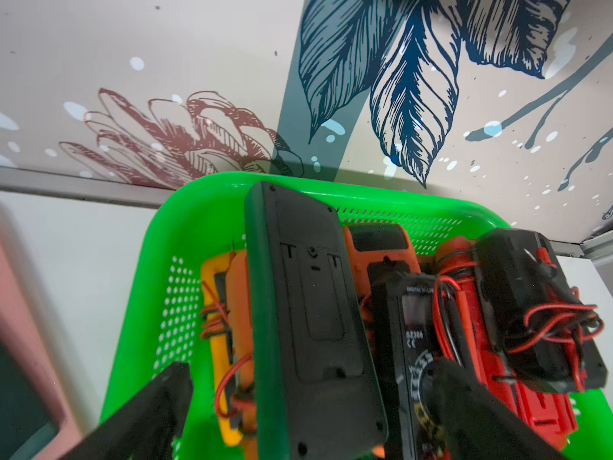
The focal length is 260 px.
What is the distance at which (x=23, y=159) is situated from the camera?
11.25 inches

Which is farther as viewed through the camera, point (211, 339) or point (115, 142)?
point (115, 142)

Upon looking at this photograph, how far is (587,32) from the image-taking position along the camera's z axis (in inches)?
8.65

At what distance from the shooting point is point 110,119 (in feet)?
0.851

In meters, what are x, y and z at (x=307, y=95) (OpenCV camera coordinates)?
(0.001, -0.126, 0.255)

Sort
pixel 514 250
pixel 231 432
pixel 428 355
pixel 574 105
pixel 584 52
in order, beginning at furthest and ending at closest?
pixel 574 105, pixel 584 52, pixel 514 250, pixel 231 432, pixel 428 355

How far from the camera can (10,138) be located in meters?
0.267

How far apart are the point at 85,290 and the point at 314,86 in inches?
10.83

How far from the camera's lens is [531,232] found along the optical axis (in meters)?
0.220

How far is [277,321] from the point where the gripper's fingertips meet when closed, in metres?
0.056

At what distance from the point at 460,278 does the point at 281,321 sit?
0.190m

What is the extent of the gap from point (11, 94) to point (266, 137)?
226 millimetres

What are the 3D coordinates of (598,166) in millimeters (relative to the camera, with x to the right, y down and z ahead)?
(432, -87, 367)

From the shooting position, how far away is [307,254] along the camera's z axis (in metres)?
0.185

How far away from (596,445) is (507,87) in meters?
0.311

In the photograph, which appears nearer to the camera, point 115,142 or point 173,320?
point 173,320

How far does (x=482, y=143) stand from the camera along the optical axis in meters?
0.321

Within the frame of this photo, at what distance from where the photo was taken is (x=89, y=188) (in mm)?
302

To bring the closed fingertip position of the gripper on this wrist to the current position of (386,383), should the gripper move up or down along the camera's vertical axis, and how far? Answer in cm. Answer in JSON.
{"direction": "down", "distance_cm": 4.3}

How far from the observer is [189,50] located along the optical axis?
0.713 feet

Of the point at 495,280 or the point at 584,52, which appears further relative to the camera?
the point at 584,52

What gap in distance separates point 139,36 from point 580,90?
43.4 cm

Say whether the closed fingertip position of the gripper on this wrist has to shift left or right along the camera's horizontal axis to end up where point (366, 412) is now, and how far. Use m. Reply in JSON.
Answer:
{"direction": "right", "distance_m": 0.032}

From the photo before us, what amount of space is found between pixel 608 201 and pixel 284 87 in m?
0.589

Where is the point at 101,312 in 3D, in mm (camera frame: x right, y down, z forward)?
(-180, 68, 234)

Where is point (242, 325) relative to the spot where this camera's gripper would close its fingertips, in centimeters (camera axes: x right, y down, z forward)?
(-4.4, 0.9, 7.3)

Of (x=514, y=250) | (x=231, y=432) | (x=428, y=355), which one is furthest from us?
(x=514, y=250)
